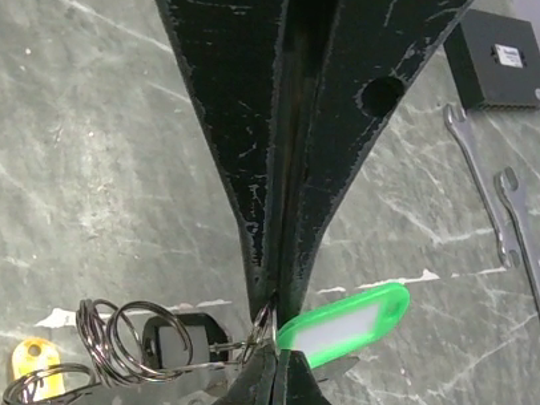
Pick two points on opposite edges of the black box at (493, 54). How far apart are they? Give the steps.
Real size ~ 10.6 cm
Opposite edges: (480, 12), (510, 108)
Size in the image = sqrt((510 - 480)**2 + (108 - 12)**2) = 101 px
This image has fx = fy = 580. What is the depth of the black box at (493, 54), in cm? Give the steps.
Depth = focal length * real size / size in the image = 580 * 10.6 / 101 = 60.9 cm
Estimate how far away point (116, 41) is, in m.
0.347
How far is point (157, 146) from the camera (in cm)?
35.0
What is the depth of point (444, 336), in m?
0.487
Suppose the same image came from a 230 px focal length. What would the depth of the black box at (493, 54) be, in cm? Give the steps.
Depth = focal length * real size / size in the image = 230 * 10.6 / 101 = 24.1 cm
